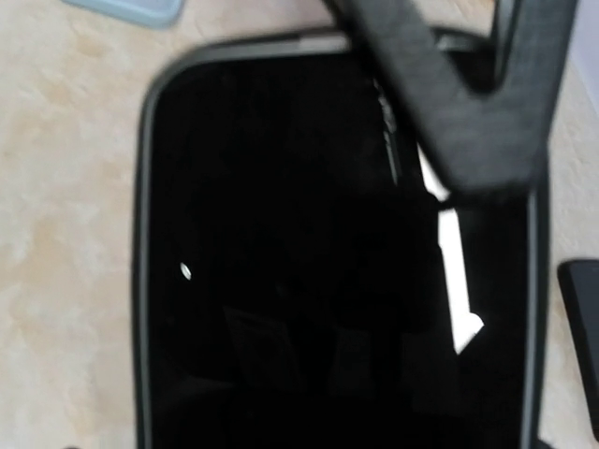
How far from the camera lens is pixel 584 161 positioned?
45.5 centimetres

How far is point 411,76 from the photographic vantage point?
69mm

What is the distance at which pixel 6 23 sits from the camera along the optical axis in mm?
223

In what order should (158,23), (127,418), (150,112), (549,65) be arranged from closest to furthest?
(549,65) → (150,112) → (127,418) → (158,23)

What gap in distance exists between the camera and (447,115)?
0.069 m

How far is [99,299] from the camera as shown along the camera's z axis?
0.197 metres

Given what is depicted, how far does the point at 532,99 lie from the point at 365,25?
2.8 centimetres

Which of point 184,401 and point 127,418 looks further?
point 127,418

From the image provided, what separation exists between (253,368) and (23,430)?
0.139 metres

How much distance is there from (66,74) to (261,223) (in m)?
0.202

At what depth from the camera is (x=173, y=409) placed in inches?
3.29

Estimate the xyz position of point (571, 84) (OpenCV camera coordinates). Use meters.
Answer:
(0.335, -0.170, 0.518)

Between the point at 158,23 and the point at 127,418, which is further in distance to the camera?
the point at 158,23

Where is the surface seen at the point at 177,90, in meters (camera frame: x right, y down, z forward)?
(-0.022, -0.025, 0.086)

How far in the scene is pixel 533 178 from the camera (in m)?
0.069

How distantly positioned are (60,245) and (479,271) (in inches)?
7.15

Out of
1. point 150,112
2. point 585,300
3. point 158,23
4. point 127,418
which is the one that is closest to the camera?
point 150,112

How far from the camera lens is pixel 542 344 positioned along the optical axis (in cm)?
7.2

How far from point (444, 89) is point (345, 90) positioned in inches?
0.68

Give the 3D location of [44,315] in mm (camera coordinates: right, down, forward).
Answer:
(-104, 38, 184)

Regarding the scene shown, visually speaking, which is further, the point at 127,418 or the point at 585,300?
the point at 585,300

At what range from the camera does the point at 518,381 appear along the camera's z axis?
72mm

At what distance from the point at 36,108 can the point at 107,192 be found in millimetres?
57
